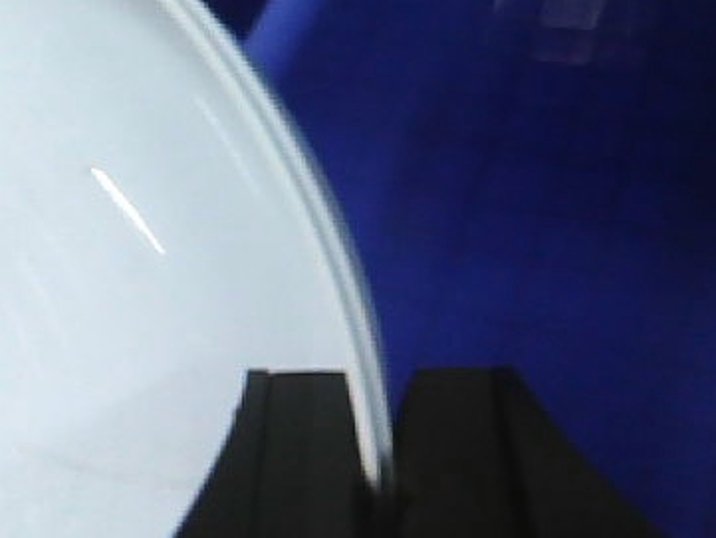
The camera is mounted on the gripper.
Between the point at [90, 290] and the point at [679, 179], the one more in the foreground is the point at [90, 290].
Measured in 3D, the distance from the point at [679, 179] to the glossy pale bluish-white plate at [2, 286] is 364 mm.
Going straight from the point at [193, 368] to the point at [246, 245] covers 20 mm.
From the viewpoint of this photo, the glossy pale bluish-white plate at [2, 286] is 153 mm away.
The point at [74, 102] appears at a camera distance of 143 mm.
By my estimate, the point at [246, 245] is 135 mm from the camera.
Measured in 3D, the distance from the point at [90, 290] to the point at [74, 102] is 28 mm.
